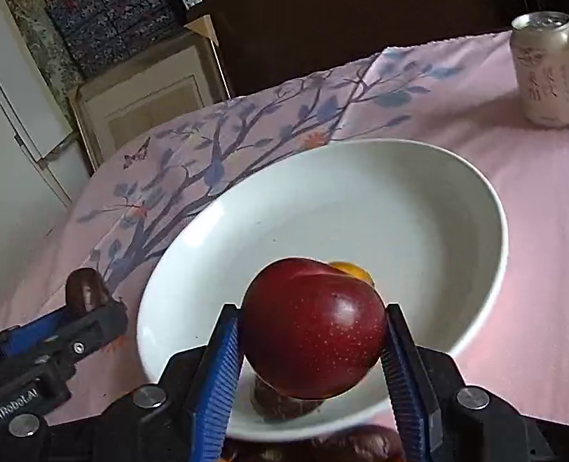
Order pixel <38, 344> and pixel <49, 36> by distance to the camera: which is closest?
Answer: pixel <38, 344>
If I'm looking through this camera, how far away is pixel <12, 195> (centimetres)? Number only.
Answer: 125.2
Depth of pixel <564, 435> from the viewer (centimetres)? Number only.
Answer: 6.2
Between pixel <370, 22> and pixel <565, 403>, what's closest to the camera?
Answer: pixel <565, 403>
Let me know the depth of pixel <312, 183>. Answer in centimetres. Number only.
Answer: 36.4
